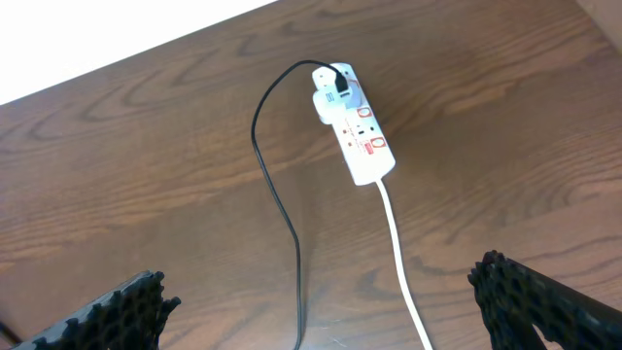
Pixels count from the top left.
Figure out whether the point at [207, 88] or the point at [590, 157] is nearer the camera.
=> The point at [590, 157].
